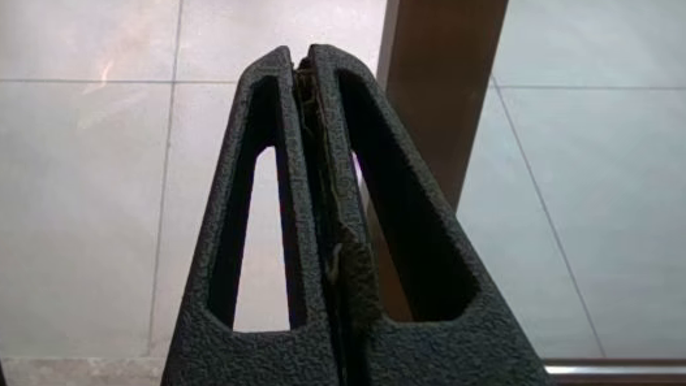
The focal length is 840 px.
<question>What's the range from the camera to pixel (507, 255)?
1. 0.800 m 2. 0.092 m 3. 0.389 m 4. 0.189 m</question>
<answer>1. 0.800 m</answer>
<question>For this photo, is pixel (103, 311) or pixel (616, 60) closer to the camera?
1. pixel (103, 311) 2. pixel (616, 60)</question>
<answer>2. pixel (616, 60)</answer>
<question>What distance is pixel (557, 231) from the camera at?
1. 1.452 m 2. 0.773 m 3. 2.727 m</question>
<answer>2. 0.773 m</answer>
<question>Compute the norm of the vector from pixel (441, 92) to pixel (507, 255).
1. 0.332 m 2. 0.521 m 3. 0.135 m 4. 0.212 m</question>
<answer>4. 0.212 m</answer>
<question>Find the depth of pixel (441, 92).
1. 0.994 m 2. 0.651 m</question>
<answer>2. 0.651 m</answer>
